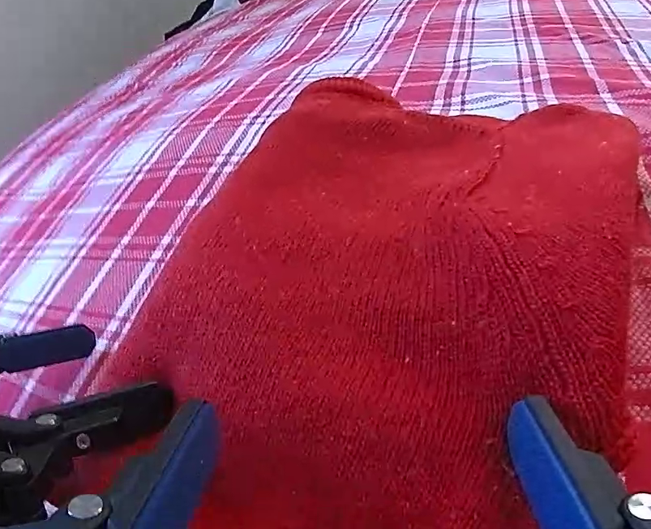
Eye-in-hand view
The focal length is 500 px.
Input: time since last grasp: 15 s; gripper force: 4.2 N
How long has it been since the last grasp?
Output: It has been 15 seconds since the last grasp.
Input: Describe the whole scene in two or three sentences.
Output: A red knitted garment, folded into a rough rectangle, lies on a plaid cloth in red, pink and white. Black and blue gripper fingers reach in from the lower left and lower right. A plain greyish wall or backdrop shows in the top left corner.
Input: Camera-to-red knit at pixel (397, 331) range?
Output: Looks like 14.6 cm.
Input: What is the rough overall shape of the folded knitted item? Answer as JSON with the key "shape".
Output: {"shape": "rectangle"}
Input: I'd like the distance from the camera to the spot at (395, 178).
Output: Depth: 20.8 cm.
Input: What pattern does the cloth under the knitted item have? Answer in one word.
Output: Plaid
